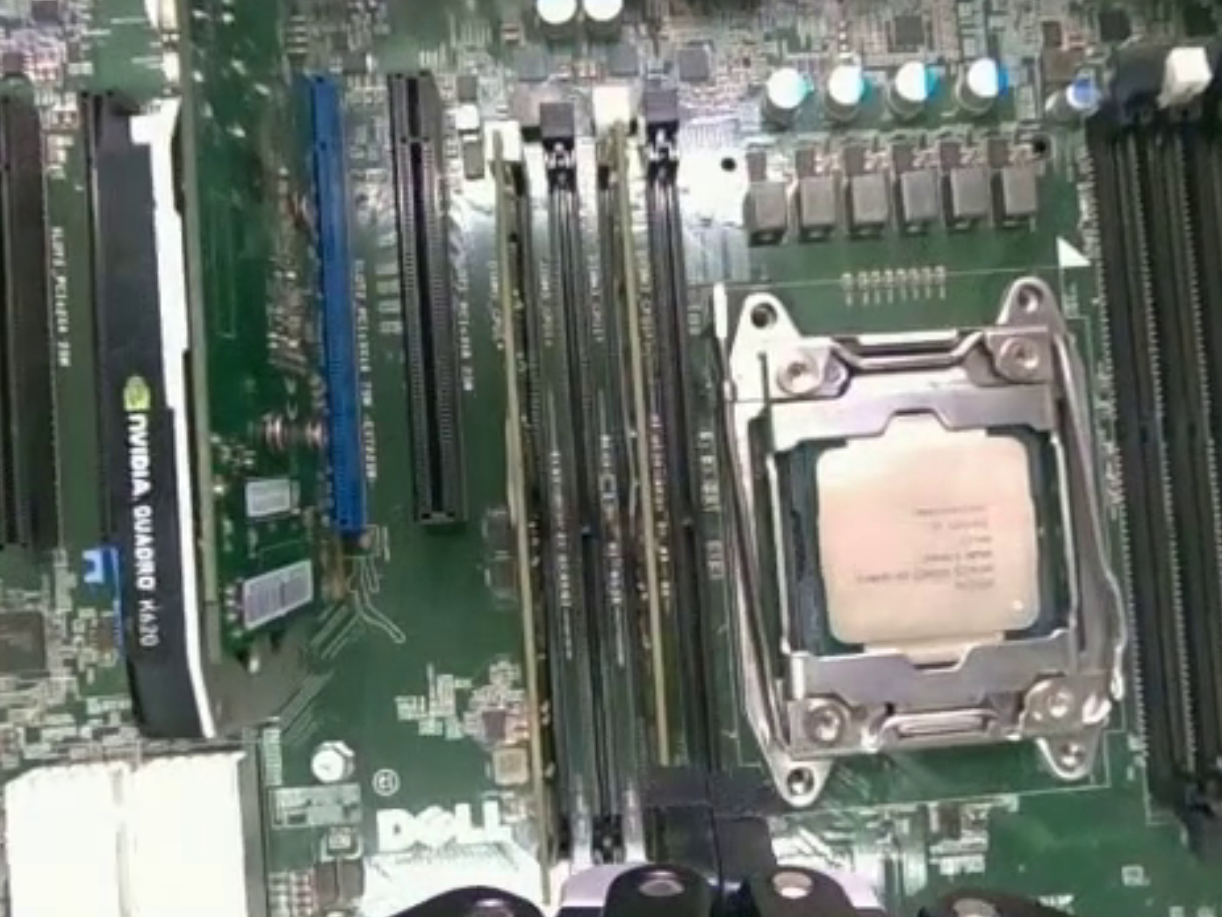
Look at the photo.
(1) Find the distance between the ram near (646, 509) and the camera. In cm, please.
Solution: 21.0 cm or so.
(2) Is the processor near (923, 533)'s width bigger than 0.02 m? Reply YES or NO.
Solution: YES
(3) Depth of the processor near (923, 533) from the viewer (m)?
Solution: 0.206 m from the camera.
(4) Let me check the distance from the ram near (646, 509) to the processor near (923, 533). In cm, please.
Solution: approx 5.5 cm
